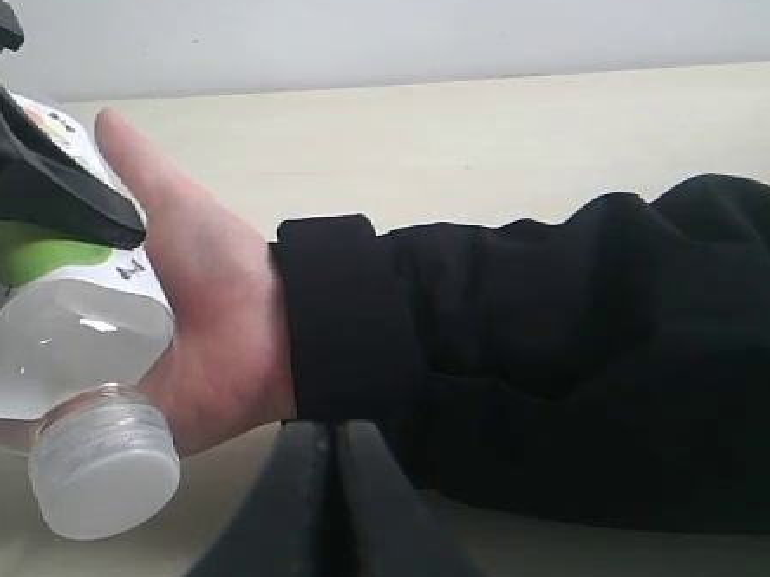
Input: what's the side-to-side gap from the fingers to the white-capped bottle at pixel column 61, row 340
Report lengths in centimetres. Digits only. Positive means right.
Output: -7.4
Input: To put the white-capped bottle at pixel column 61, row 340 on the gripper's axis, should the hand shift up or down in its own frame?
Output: down
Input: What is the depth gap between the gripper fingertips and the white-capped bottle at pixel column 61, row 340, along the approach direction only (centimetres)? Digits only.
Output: 11.2
